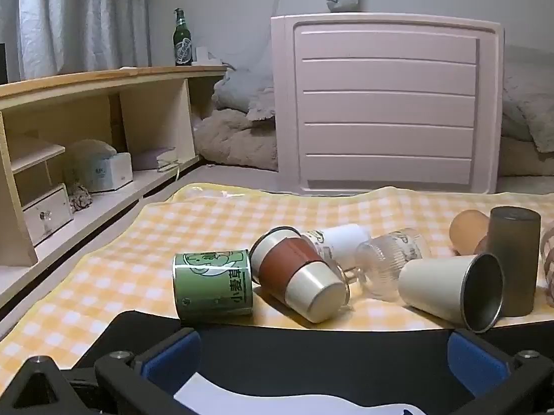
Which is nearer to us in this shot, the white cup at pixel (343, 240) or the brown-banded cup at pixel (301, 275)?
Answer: For the white cup at pixel (343, 240) versus the brown-banded cup at pixel (301, 275), closer to the camera is the brown-banded cup.
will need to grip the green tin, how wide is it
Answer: The true width of the green tin is 8.3 cm.
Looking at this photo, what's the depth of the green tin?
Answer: The camera depth at the green tin is 37.2 cm.
